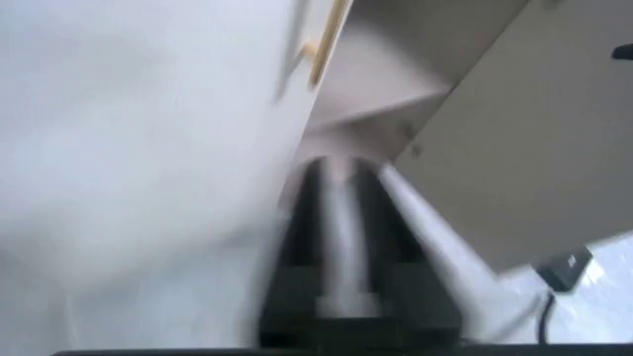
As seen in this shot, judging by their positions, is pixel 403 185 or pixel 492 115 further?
pixel 403 185

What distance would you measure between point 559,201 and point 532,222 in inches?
2.93

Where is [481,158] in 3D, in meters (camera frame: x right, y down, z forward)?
(0.370, -0.053, 0.719)

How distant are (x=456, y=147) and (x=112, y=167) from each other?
696mm

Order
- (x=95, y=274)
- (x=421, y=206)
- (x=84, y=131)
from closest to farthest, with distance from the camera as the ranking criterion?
(x=84, y=131) → (x=95, y=274) → (x=421, y=206)

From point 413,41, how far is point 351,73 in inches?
8.25

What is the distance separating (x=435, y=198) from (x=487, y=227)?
142mm

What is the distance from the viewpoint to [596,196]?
23.09 inches

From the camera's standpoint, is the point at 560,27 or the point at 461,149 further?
the point at 461,149

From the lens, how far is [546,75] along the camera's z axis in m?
0.57

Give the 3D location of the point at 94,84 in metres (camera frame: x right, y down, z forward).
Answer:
(-0.150, -0.066, 0.216)

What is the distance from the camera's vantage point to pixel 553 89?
0.57 metres

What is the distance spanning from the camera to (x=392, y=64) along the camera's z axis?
0.68 metres

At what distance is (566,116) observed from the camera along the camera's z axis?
57.4 centimetres

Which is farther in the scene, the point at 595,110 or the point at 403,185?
the point at 403,185

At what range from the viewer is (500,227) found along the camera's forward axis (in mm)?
750

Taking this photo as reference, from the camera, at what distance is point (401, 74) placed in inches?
26.49

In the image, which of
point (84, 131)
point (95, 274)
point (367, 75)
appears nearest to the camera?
point (84, 131)

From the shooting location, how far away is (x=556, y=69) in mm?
559

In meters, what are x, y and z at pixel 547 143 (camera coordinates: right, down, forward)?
(0.444, -0.074, 0.613)

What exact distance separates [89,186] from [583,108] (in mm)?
729

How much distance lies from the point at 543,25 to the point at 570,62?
0.259 ft

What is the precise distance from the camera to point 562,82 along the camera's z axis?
560 mm
